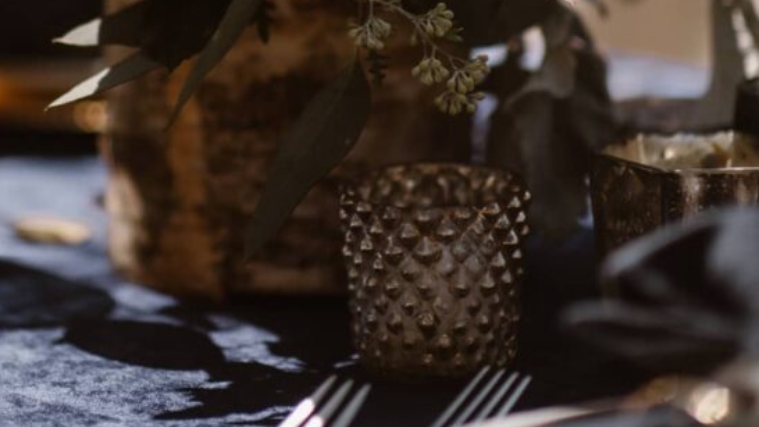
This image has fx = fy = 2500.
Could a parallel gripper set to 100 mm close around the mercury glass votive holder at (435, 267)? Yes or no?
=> Yes.
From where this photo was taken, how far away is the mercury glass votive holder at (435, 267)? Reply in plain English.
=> The mercury glass votive holder at (435, 267) is at a depth of 929 mm.
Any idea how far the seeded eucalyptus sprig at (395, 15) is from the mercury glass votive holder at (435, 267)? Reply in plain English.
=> As the crow flies, the seeded eucalyptus sprig at (395, 15) to the mercury glass votive holder at (435, 267) is 121 mm.
